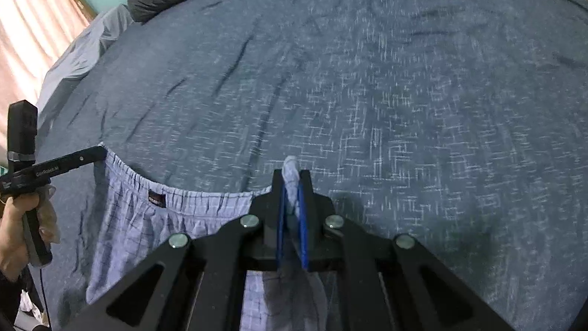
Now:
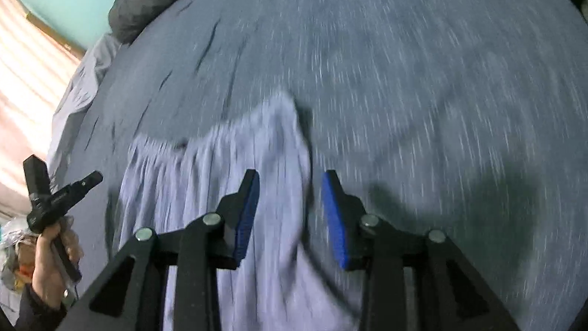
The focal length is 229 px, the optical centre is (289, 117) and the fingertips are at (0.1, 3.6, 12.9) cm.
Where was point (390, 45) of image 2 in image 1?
[456, 142]
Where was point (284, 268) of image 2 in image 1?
out of view
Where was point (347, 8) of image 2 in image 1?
[412, 78]
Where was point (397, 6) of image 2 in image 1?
[467, 93]
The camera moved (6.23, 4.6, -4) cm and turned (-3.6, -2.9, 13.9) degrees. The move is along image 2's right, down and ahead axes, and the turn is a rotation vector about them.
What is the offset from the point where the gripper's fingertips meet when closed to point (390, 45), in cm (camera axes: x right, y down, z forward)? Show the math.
Same point in image 1: (456, 142)
Lens distortion: too large to triangulate
Estimated depth: about 19.8 cm
Right of the camera: about 9.8 cm
Down from the camera: about -6.9 cm
Offset = (right, down, depth) - fingertips = (9.8, -6.9, 19.8) - (0.1, 3.6, 12.9) = (9.7, -10.5, 6.9) cm
Between the fingers? no
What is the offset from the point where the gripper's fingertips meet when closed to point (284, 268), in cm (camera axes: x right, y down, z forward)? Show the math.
Same point in image 1: out of view, so can't triangulate
Estimated depth: about 14.5 cm
Right of the camera: about -0.4 cm
Down from the camera: about 11.3 cm
Offset = (right, down, depth) - fingertips = (-0.4, 11.3, 14.5) - (0.1, 3.6, 12.9) = (-0.5, 7.7, 1.6) cm
Between the fingers? no
